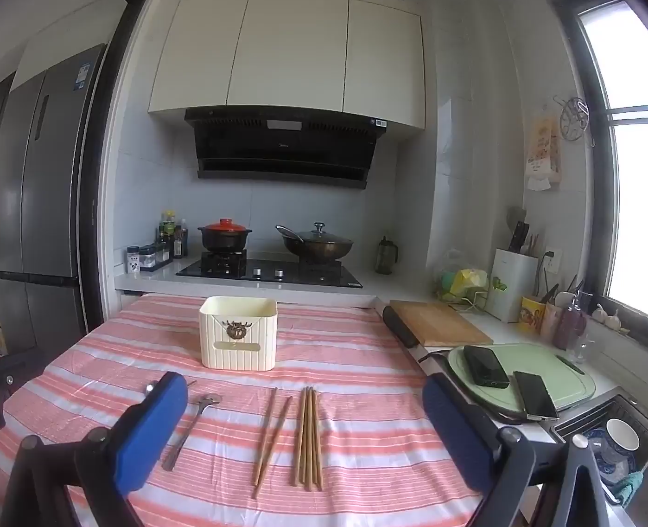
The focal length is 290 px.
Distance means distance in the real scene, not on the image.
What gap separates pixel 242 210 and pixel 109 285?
0.820 metres

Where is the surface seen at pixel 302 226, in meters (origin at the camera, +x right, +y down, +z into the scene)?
(-0.116, -0.205, 1.550)

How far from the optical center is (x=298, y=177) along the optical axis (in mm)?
1425

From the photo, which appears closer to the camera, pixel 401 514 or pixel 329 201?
pixel 401 514

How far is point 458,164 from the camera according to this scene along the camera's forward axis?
107.9cm

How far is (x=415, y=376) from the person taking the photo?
23.49 inches

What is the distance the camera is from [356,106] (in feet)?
3.630

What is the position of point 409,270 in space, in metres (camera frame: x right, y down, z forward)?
(0.403, 0.027, 1.293)

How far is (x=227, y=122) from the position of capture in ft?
3.720

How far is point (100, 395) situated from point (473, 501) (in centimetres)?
64.0

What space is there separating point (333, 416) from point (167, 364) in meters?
0.368

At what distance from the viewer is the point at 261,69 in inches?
40.33

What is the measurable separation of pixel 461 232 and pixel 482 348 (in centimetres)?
68.7

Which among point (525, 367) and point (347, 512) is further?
point (525, 367)

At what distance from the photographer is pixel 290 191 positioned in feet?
4.964

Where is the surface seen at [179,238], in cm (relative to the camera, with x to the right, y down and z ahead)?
(-76.1, -14.6, 136.7)

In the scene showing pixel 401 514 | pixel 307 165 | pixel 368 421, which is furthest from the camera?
pixel 307 165

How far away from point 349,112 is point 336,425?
1.157 metres

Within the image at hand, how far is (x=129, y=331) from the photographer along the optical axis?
61.8cm

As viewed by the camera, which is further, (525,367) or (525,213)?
(525,213)

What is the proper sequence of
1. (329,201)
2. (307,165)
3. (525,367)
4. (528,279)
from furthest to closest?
(329,201), (307,165), (528,279), (525,367)

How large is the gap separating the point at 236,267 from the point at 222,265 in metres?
0.065

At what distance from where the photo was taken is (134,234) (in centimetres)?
106.3
